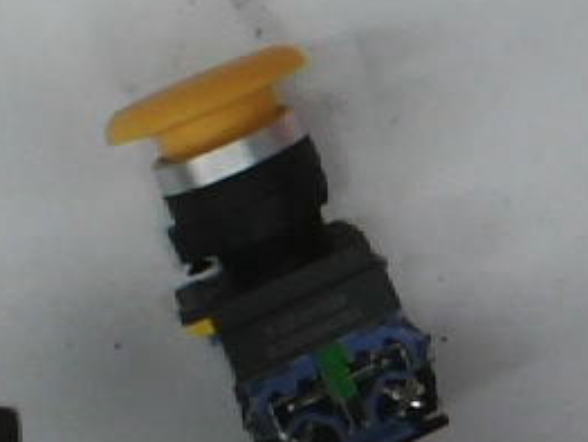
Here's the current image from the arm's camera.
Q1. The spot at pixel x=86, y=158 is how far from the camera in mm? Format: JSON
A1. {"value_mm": 215}

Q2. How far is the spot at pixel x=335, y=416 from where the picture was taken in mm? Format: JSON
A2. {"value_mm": 199}

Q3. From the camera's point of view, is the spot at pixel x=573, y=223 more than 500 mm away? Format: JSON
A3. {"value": false}

